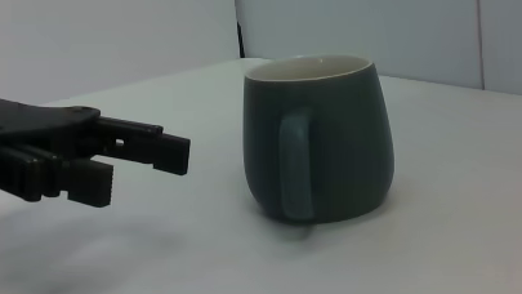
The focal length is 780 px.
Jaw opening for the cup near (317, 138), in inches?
4 in.
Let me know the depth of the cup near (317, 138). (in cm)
46 cm.
